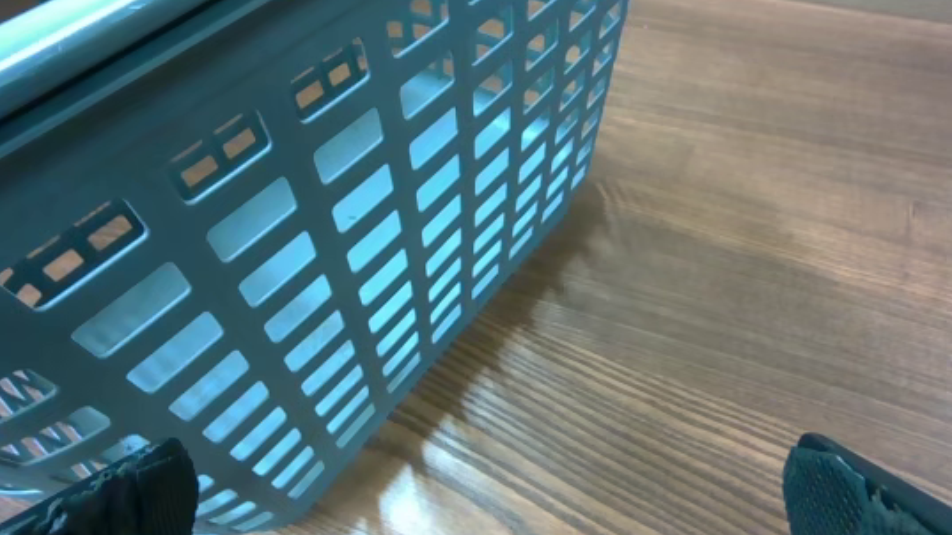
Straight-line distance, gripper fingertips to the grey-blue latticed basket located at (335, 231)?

11.3 centimeters

